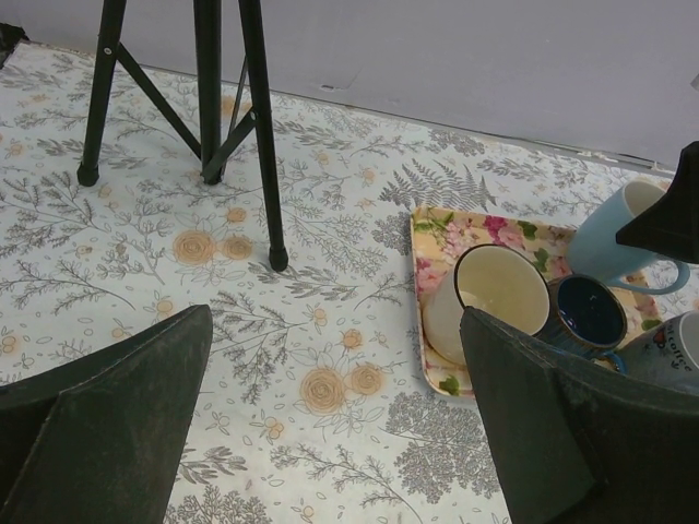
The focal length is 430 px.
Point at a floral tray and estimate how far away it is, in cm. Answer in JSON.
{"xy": [442, 234], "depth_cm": 48.6}
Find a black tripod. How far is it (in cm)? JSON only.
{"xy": [212, 152], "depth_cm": 40.5}
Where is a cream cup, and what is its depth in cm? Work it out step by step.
Position in the image: (492, 278)
Opposite edges: (423, 325), (541, 275)
Span in the image = √((541 − 423)² + (325 − 275)²) = 128 px
Actual span ≈ 11.3 cm
Depth = focal length × actual span ÷ span in the image = 430 × 11.3 ÷ 128 = 38.0 cm
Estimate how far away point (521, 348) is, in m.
0.10
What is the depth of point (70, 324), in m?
0.35
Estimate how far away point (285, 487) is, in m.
0.33
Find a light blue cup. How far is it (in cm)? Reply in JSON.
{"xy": [595, 255], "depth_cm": 46.7}
